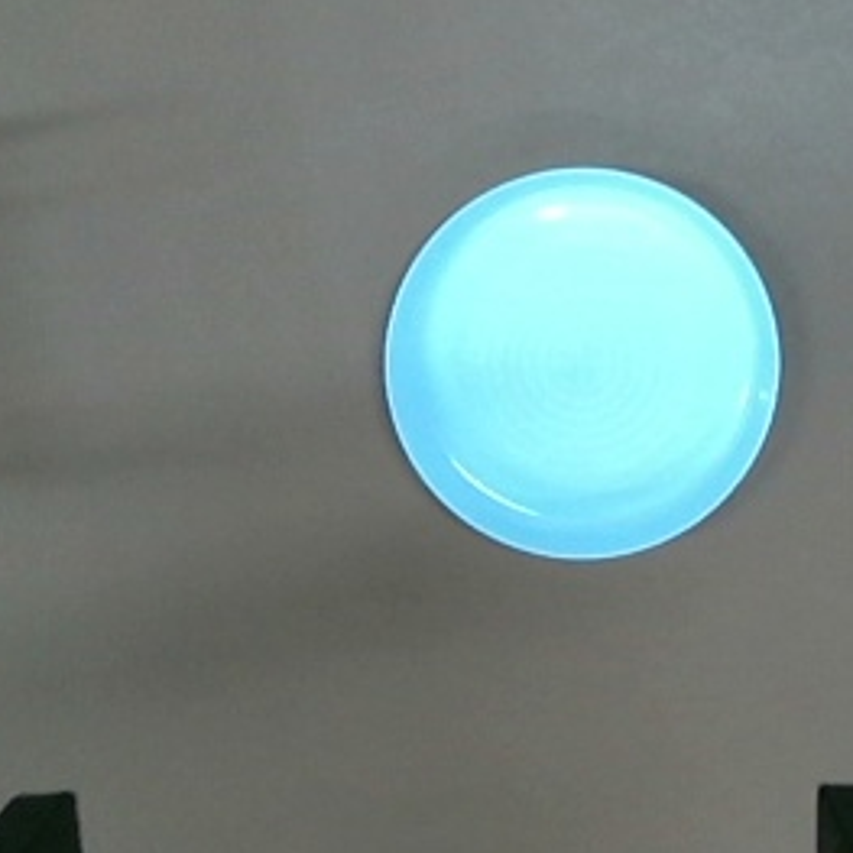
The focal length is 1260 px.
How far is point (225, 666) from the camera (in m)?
0.626
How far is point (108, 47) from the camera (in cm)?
59.2
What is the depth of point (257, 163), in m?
0.597
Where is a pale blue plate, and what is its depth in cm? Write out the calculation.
Location: (578, 368)
Edge pixels: (387, 364), (780, 364)
Size in pixels = 780 - 387 = 393 px
True size: about 18.4 cm
Depth = focal length * true size / size in pixels = 1260 * 18.4 / 393 = 59.0 cm
